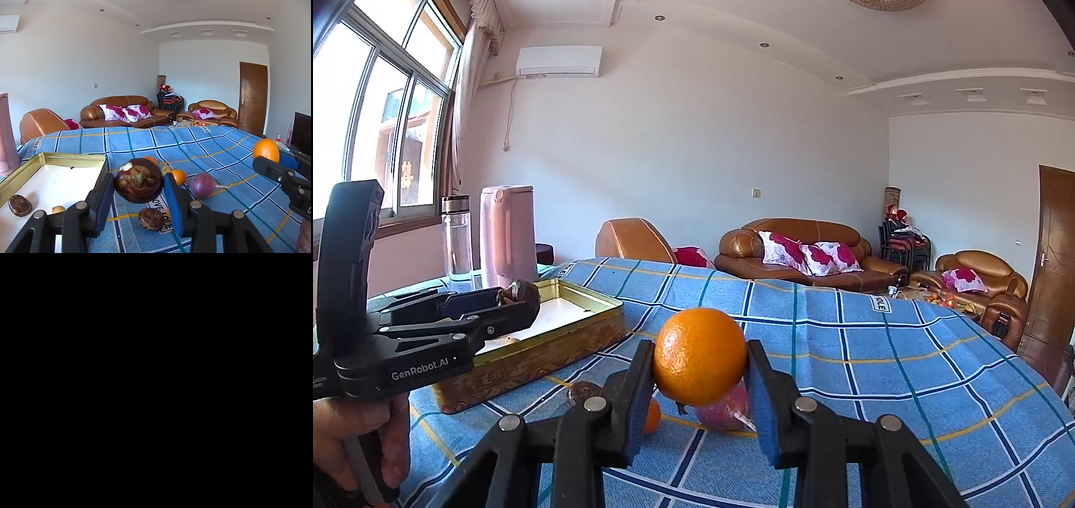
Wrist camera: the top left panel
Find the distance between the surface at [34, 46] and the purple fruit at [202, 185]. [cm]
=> They're about 277.6 cm apart.
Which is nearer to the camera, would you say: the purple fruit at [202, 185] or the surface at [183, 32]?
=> It looks like the purple fruit at [202, 185] is nearer.
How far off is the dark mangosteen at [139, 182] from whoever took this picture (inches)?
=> 4.0 in or so.
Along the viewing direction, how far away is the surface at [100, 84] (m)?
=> I'd say 2.866 m.
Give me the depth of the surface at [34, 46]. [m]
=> Roughly 1.495 m from the viewpoint.
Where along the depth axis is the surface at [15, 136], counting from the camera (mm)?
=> Its depth is about 1505 mm.
